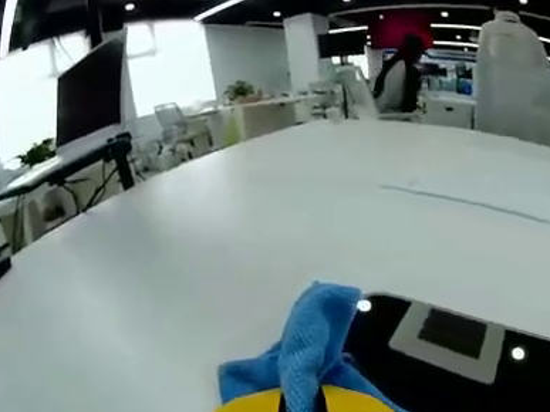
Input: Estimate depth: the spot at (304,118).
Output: 453.1 centimetres
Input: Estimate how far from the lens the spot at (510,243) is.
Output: 20.7 centimetres
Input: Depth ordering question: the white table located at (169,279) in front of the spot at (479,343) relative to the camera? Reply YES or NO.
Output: NO
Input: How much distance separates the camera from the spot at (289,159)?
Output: 54.0 centimetres
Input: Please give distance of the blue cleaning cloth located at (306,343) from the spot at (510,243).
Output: 22.3 centimetres
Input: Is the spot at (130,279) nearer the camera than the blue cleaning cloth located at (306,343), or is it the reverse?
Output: the blue cleaning cloth located at (306,343)
